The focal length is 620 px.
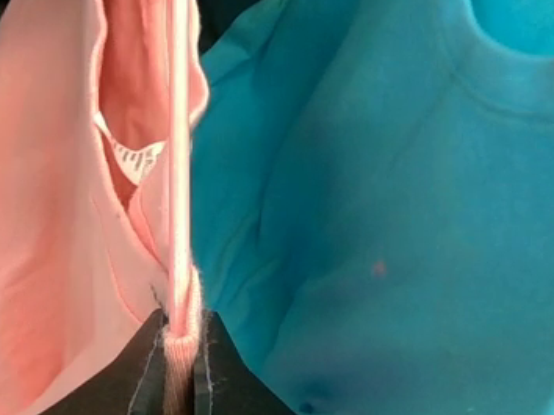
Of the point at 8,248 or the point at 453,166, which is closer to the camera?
the point at 453,166

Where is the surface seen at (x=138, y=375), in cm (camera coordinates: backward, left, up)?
(-9.8, 2.3, -2.8)

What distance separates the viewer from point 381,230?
0.903 feet

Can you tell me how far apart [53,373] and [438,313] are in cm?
24.9

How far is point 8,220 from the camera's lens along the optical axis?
369 millimetres

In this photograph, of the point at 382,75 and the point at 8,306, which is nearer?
the point at 382,75

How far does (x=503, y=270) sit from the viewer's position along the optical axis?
19.0 cm

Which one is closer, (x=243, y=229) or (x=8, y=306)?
(x=8, y=306)

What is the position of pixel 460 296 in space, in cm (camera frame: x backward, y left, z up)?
(-20.9, -6.1, -3.0)

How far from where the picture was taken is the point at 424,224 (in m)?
0.240

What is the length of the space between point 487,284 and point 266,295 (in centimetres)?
29.4

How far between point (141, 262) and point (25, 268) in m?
0.243

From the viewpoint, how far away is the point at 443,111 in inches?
9.52

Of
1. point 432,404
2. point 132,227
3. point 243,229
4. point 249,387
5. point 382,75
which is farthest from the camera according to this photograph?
point 243,229

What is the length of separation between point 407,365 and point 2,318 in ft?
0.856

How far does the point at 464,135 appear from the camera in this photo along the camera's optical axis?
0.736 feet

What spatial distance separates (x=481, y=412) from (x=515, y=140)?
3.27 inches

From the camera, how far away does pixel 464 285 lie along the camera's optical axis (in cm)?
20.9

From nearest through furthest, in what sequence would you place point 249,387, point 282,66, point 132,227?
point 249,387
point 132,227
point 282,66

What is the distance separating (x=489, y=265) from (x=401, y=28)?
133mm

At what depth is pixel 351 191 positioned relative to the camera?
1.030 feet

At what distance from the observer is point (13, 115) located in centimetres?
35.4

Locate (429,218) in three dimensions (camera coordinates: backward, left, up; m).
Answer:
(-0.237, -0.057, -0.005)
